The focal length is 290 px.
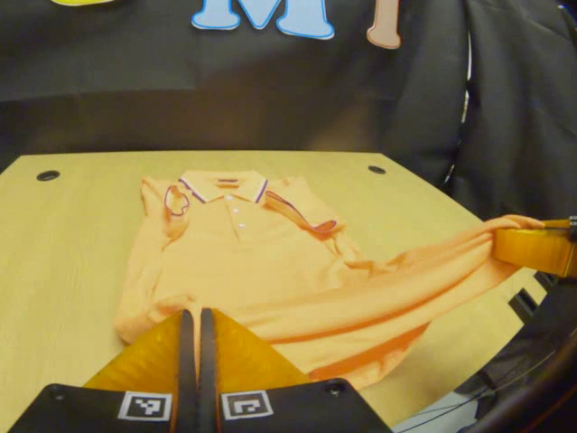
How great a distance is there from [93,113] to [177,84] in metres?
0.248

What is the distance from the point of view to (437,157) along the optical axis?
3.446 feet

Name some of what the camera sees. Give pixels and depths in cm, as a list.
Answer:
- wooden table [14, 279]: 24.4 cm
- orange polo shirt [249, 252]: 42.5 cm

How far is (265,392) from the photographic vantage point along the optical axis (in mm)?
74

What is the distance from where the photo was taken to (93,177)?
1.717 ft

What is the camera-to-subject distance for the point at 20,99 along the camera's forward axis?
0.464 m

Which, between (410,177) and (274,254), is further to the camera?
(410,177)

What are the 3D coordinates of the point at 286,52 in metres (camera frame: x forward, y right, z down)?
(0.699, 0.029, -0.511)

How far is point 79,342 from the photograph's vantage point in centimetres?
22.2

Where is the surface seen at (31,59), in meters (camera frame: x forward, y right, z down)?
(0.420, -0.642, -0.475)

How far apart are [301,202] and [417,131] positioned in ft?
2.392

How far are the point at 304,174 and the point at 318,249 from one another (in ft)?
1.088

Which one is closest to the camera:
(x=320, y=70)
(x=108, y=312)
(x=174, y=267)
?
(x=108, y=312)

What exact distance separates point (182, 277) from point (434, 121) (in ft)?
3.518

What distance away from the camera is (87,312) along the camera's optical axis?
0.258 m

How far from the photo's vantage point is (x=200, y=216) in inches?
18.97

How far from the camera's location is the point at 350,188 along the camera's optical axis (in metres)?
0.713

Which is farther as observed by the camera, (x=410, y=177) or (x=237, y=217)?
(x=410, y=177)
